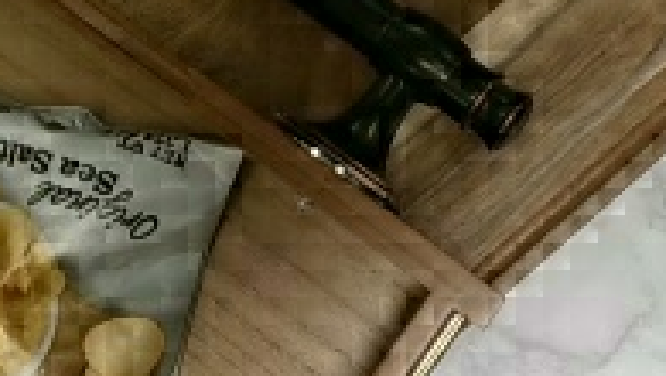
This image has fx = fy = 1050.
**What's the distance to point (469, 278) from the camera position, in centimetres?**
32.0 cm

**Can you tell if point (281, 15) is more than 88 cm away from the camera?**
Nope

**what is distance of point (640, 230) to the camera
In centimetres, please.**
42.5 cm

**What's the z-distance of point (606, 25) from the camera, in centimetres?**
41.7 cm

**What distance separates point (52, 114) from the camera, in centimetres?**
39.6 cm

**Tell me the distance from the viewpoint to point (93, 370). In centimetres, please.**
38.0 cm

